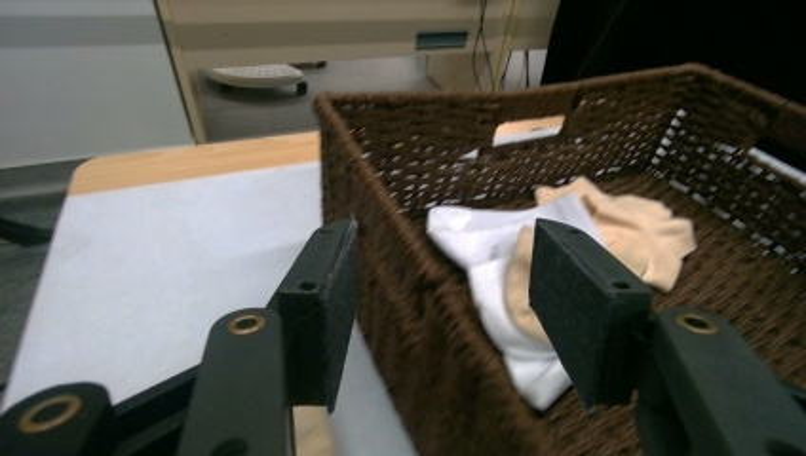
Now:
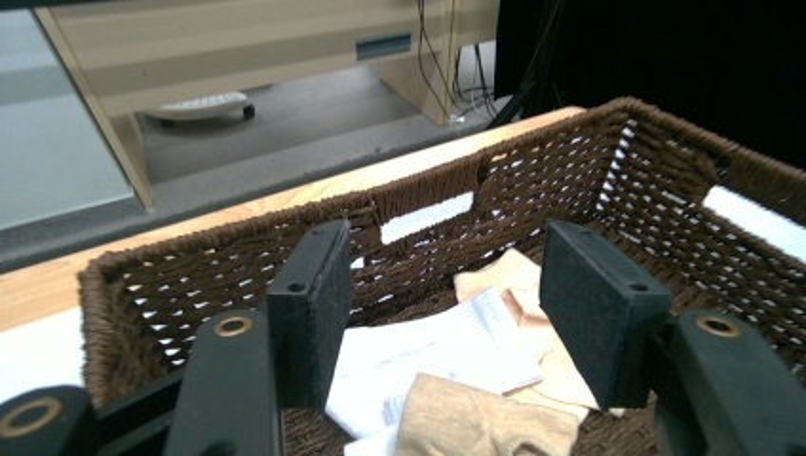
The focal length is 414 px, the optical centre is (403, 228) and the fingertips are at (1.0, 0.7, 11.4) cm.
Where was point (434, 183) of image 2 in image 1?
[542, 99]
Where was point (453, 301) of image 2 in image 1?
[533, 205]
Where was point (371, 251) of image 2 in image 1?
[485, 145]
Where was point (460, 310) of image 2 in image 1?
[543, 208]
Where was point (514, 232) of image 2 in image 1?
[586, 163]
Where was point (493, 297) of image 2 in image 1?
[573, 198]
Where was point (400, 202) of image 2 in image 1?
[516, 108]
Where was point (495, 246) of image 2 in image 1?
[569, 172]
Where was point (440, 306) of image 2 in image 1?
[523, 208]
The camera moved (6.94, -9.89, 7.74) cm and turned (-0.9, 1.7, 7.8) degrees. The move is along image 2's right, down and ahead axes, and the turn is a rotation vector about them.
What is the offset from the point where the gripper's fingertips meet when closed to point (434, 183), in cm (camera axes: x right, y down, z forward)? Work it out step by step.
In image 1: (542, 99)
Lens distortion: small
Without the rotation = (542, 99) rotated by (0.9, -1.7, -7.8) degrees = (510, 76)
Shift in y = 76 - 183 = -107 px
Pixels from centre = 76 - 228 = -152 px
Depth = (focal length · move down - pixels from centre · move ahead) / shift = (414 · (-9.89) - (-152) · 7.74) / (-107) = (-4094.46 - (-1176.48)) / (-107) = -2917.98 / (-107) = 27.3 cm
Right of the camera = (x - centre x) · depth / focal length = (434 - 403) · 27.3 / 414 = 2.0 cm
Down from the camera = (y - centre y) · depth / focal length = (183 - 228) · 27.3 / 414 = -3.0 cm
Offset = (right, down, depth) - fingertips = (2.0, -3.0, 27.3) - (1.0, 0.7, 11.4) = (1.0, -3.7, 15.9) cm
Is that point where the fingertips would close? no
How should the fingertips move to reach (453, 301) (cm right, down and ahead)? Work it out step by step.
In image 1: (533, 205)
Lens distortion: small
Without the rotation = (533, 205) rotated by (0.9, -1.7, -7.8) degrees = (515, 182)
Shift in y = 182 - 301 = -119 px
Pixels from centre = 182 - 228 = -46 px
Depth = (focal length · move down - pixels from centre · move ahead) / shift = (414 · (-9.89) - (-46) · 7.74) / (-119) = (-4094.46 - (-356.04)) / (-119) = -3738.42 / (-119) = 31.4 cm
Right of the camera = (x - centre x) · depth / focal length = (453 - 403) · 31.4 / 414 = 3.8 cm
Down from the camera = (y - centre y) · depth / focal length = (301 - 228) · 31.4 / 414 = 5.5 cm
Offset = (right, down, depth) - fingertips = (3.8, 5.5, 31.4) - (1.0, 0.7, 11.4) = (2.8, 4.8, 20.0) cm
Is that point where the fingertips would close? no
